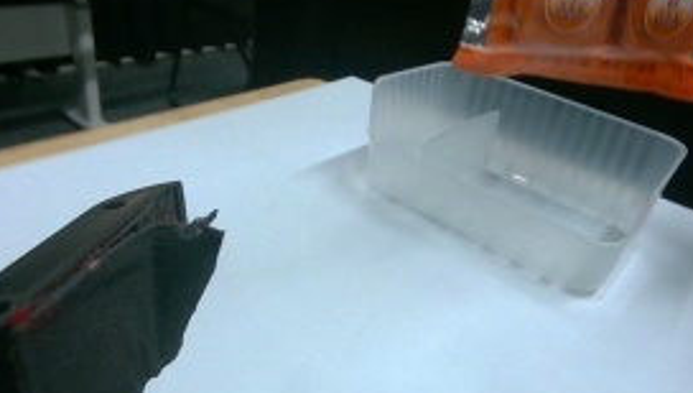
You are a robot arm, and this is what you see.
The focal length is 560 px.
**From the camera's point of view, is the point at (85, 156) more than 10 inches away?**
Yes

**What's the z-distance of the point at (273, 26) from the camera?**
64.0 inches

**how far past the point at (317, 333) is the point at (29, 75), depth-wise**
73.1 inches

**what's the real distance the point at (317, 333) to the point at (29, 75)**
88.5 inches

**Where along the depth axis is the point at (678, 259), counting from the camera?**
17.1 inches

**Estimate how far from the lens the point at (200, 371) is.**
11.8 inches

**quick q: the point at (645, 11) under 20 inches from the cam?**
Yes

